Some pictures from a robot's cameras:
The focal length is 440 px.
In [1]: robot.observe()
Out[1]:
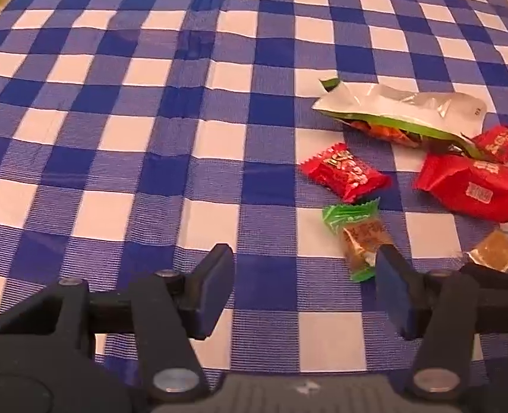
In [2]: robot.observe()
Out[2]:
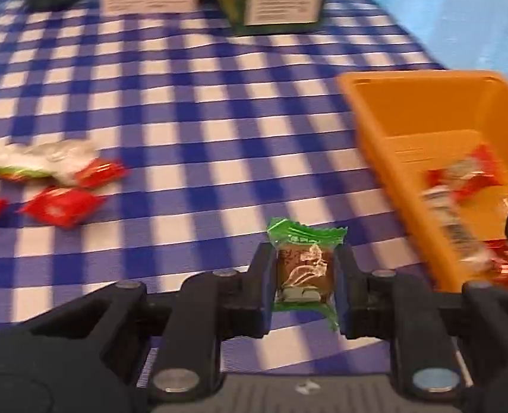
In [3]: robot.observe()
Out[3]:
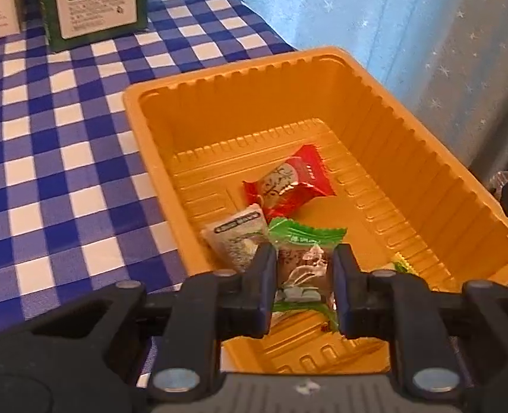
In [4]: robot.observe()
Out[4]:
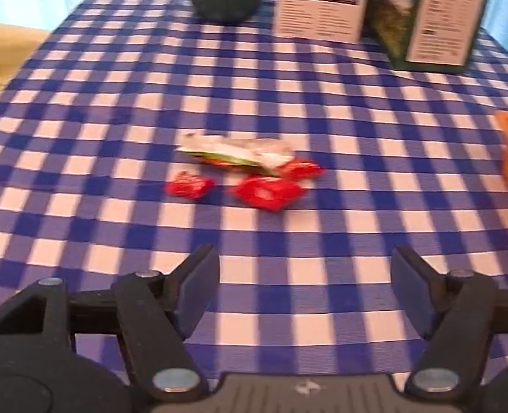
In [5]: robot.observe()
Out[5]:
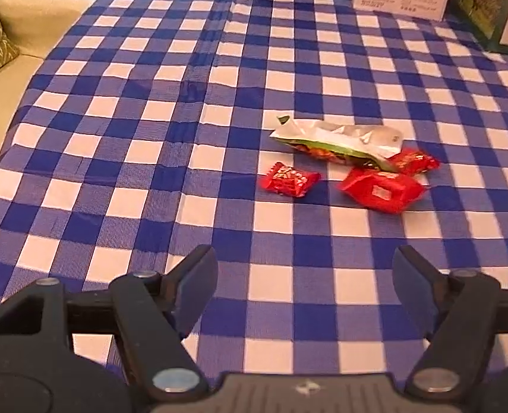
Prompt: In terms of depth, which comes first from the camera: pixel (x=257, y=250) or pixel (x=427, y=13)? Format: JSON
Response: {"result": "pixel (x=257, y=250)"}

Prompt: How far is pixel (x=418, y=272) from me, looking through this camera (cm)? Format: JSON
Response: {"result_cm": 10.9}

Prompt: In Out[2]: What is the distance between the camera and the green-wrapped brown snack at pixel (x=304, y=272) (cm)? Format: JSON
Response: {"result_cm": 14.0}

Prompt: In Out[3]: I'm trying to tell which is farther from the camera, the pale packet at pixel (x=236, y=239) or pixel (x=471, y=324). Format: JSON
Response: {"result": "pale packet at pixel (x=236, y=239)"}

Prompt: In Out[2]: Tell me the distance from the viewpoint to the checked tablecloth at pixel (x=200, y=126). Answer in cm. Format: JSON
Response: {"result_cm": 41.8}

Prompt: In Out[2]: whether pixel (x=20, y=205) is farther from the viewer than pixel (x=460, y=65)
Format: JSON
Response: {"result": false}

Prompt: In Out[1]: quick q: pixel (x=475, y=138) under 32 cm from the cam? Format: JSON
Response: {"result": true}

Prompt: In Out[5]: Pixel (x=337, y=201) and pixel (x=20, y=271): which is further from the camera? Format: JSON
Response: {"result": "pixel (x=337, y=201)"}

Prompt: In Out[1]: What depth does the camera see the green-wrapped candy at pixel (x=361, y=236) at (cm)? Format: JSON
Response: {"result_cm": 19.6}

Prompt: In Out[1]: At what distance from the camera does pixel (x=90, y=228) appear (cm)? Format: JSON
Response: {"result_cm": 20.7}

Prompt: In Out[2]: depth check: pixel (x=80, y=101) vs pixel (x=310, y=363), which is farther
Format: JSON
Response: {"result": "pixel (x=80, y=101)"}

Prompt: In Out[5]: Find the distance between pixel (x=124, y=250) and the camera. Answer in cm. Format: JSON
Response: {"result_cm": 29.8}

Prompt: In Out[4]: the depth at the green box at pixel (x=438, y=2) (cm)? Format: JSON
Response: {"result_cm": 51.7}

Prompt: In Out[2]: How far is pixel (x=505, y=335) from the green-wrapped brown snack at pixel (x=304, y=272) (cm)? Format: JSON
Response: {"result_cm": 7.7}

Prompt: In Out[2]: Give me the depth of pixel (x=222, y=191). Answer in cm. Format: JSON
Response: {"result_cm": 37.2}

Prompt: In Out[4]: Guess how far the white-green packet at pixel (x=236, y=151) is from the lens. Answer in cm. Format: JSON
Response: {"result_cm": 42.7}

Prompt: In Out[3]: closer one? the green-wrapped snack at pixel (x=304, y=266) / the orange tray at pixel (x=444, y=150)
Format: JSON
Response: {"result": "green-wrapped snack"}

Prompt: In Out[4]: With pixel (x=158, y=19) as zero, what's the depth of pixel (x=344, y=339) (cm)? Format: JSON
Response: {"result_cm": -34.9}

